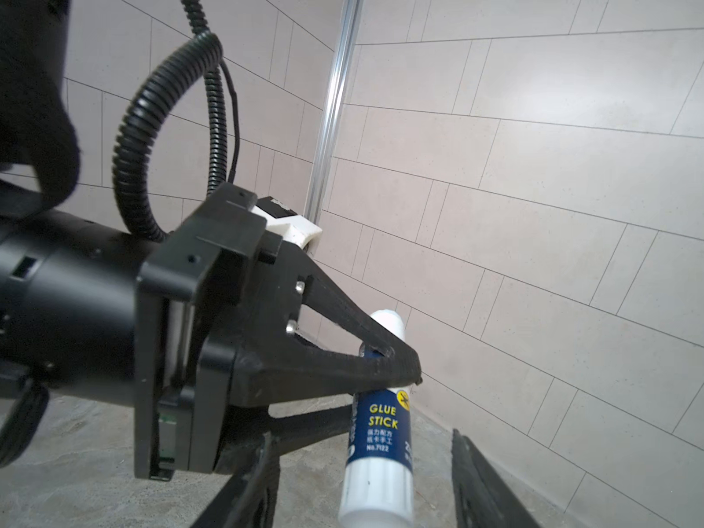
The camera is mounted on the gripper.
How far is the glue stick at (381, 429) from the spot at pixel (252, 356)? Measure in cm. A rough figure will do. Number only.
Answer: 6
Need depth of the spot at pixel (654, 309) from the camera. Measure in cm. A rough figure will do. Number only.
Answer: 44
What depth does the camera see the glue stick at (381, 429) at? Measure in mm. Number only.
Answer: 109
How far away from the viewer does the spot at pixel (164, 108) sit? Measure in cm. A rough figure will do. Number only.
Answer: 12
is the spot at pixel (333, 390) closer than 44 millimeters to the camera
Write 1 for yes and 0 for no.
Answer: 0
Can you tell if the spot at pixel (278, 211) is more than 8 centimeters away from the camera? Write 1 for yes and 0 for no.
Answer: 1
